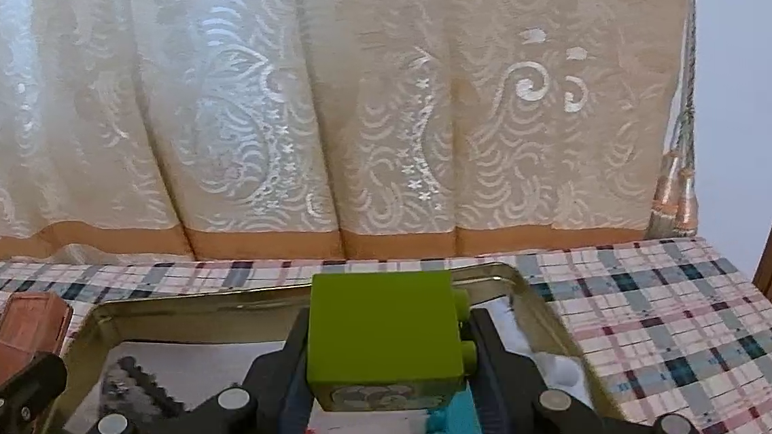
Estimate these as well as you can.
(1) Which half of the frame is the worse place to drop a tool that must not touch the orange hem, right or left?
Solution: left
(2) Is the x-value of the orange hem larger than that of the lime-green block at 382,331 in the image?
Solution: no
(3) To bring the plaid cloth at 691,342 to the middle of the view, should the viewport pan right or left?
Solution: right
